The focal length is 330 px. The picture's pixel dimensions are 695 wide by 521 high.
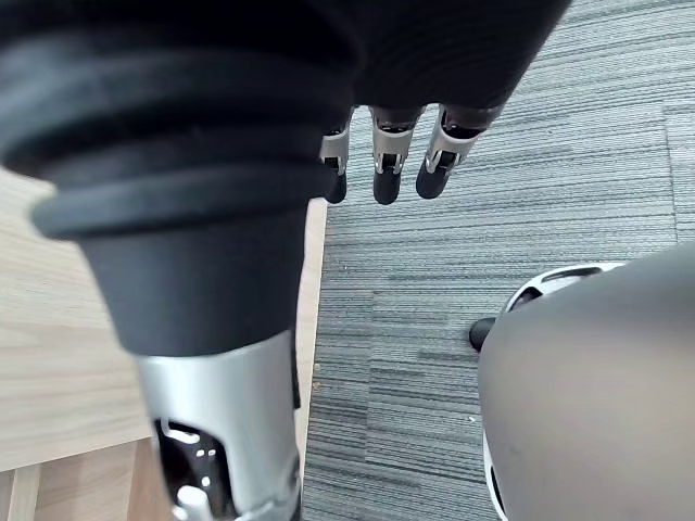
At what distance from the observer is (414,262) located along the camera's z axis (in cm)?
64.3

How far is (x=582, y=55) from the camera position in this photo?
612 millimetres

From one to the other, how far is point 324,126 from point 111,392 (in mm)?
308

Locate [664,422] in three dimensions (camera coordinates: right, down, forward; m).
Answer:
(0.095, 0.044, 0.093)

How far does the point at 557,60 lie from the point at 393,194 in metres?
0.70

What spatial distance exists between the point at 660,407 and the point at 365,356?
1.827ft

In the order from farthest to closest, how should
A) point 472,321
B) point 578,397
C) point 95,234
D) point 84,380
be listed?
point 472,321 > point 84,380 > point 578,397 > point 95,234

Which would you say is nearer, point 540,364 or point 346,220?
point 540,364

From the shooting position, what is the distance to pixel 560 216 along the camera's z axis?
0.57 meters

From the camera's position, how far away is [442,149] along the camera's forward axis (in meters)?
0.14

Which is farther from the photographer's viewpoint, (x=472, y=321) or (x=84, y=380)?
(x=472, y=321)

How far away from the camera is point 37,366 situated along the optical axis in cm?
22.2

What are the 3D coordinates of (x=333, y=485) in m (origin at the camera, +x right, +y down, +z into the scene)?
(-0.008, 0.393, 0.603)

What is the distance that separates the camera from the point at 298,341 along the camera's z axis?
63.9 centimetres

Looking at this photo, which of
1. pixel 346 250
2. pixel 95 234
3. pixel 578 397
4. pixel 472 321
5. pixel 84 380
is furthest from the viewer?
pixel 346 250

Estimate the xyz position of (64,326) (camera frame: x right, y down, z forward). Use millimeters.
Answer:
(-201, 39, 238)

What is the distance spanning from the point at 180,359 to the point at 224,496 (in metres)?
0.03

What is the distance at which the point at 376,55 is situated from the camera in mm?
61

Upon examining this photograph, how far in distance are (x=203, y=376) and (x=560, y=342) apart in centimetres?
13.0

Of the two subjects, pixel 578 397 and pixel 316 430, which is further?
pixel 316 430

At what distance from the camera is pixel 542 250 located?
0.57m

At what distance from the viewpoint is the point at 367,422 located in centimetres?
60.8

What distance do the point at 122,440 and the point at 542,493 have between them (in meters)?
0.31
